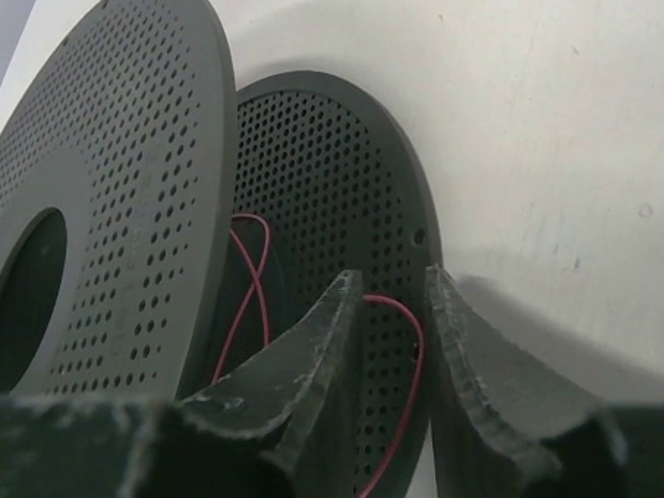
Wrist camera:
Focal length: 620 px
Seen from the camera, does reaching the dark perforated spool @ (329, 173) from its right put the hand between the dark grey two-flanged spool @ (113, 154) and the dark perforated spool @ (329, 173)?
No.
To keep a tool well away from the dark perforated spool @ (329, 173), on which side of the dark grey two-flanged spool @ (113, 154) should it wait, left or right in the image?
Left.
